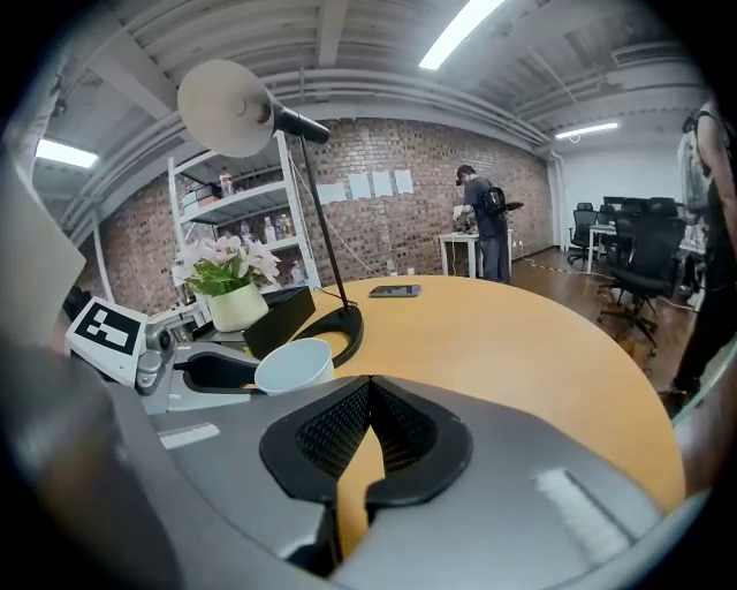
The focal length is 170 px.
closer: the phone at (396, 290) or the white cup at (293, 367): white cup
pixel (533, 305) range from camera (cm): 28.2
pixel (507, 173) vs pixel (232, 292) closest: pixel (232, 292)
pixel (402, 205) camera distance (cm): 187.5
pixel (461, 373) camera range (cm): 19.5
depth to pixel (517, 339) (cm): 21.9
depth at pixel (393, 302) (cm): 44.6
